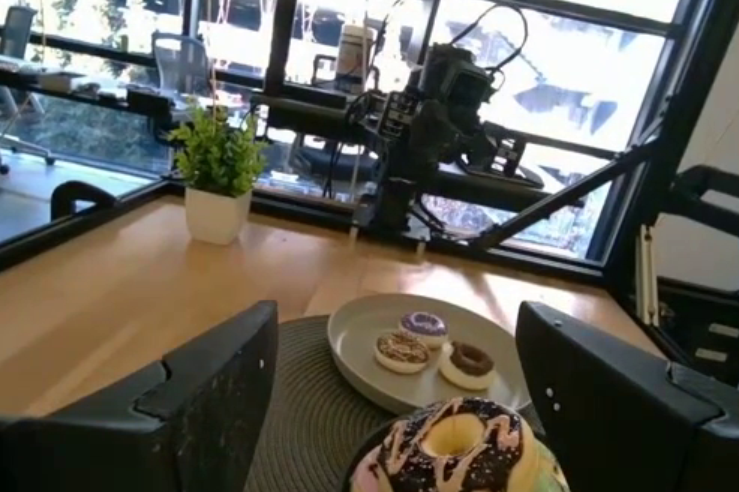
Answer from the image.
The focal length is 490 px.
fingertip distance (the grey plate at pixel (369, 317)) ... 40cm
the purple donut approach depth from the gripper tips ... 34cm
sideways alignment to the purple donut ... Right: 5cm
